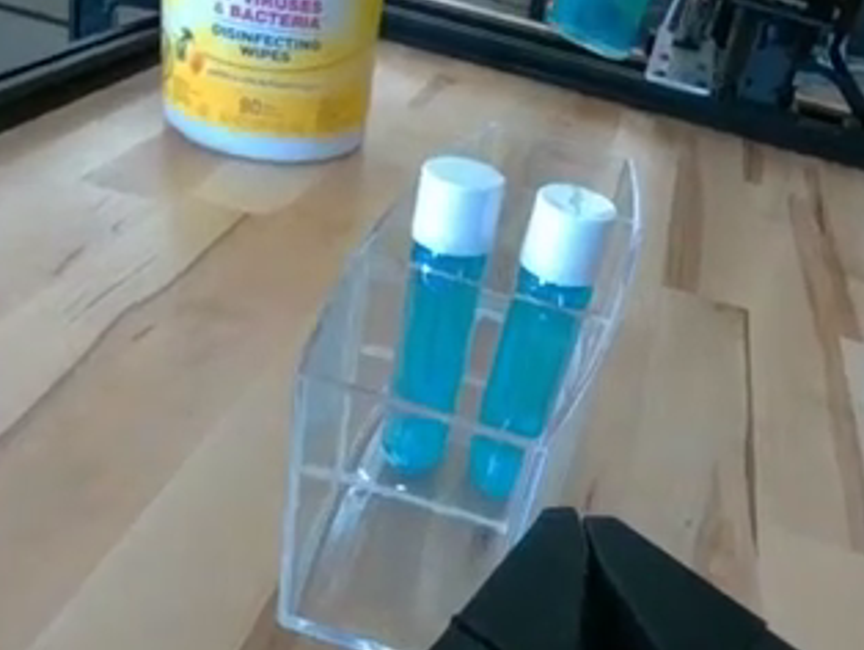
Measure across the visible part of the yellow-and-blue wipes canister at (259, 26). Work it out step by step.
Physical size ≈ 10.3 cm
Edges: (160, 26), (378, 26)
Apparent size = 378 - 160 = 218 px
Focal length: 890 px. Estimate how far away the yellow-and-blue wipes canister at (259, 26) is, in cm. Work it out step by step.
Depth = focal length · physical size / apparent size = 890 · 10.3 / 218 = 42.1 cm
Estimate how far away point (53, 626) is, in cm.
20.9
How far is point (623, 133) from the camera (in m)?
0.600
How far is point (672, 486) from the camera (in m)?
0.302
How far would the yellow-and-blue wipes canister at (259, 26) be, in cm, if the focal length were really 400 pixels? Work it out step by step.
Depth = focal length · physical size / apparent size = 400 · 10.3 / 218 = 18.9 cm
